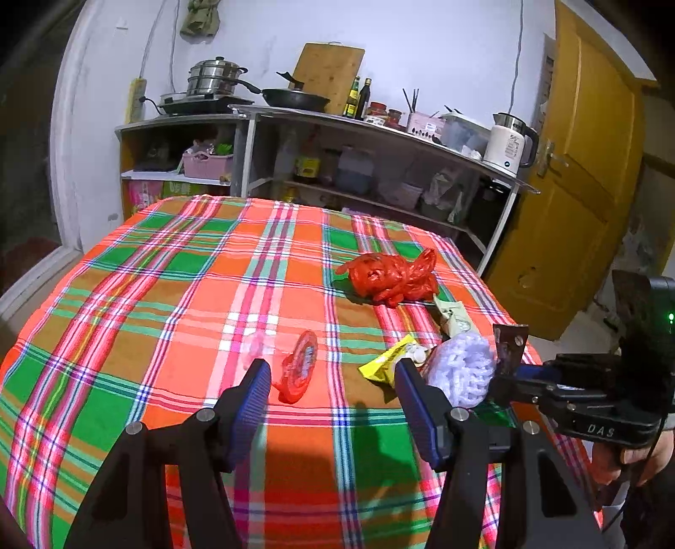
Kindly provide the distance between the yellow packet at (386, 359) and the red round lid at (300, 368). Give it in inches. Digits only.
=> 2.9
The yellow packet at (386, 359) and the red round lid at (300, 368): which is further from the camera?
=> yellow packet
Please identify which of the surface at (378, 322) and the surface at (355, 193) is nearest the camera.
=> surface at (378, 322)
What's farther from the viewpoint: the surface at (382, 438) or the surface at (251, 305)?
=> surface at (251, 305)
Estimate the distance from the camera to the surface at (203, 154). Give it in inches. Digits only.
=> 31.3
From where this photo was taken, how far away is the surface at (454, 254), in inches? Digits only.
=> 17.5
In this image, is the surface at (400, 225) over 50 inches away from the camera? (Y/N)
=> N
